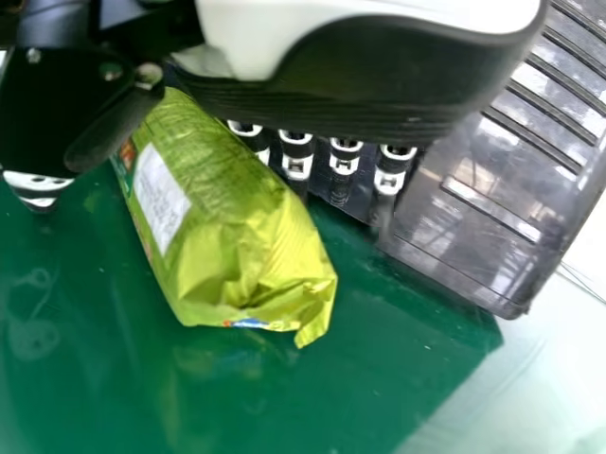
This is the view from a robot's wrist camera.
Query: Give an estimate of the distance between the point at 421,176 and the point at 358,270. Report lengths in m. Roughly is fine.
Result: 0.06 m
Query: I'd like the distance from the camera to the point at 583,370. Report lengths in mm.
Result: About 185 mm.
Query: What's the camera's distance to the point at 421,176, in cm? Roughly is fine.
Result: I'd estimate 18 cm.
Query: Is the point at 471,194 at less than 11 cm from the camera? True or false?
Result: False.
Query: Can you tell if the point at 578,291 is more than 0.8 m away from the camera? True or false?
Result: False.
